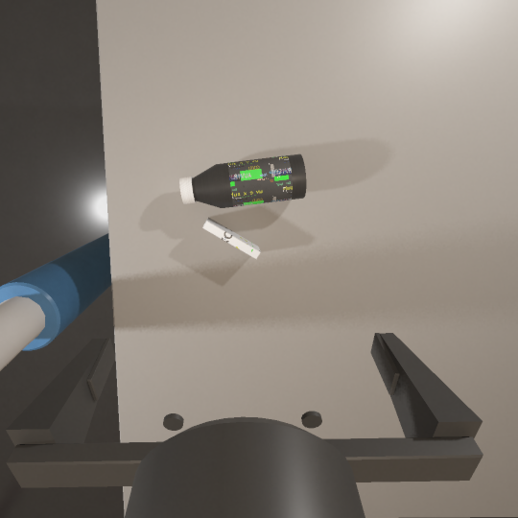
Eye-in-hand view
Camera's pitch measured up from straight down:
14°
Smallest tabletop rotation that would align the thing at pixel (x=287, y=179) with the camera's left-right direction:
6°
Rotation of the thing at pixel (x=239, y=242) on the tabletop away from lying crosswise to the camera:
32°
